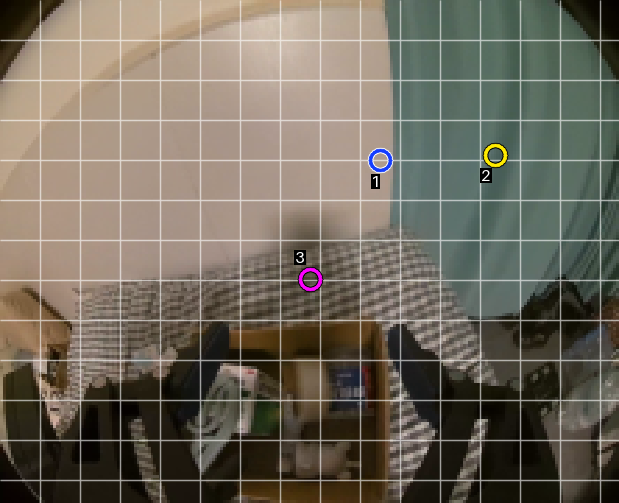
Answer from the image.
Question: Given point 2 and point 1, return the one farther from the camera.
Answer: point 2

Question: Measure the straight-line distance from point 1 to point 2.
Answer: 13.9 inches

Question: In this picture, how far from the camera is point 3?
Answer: 14.8 inches

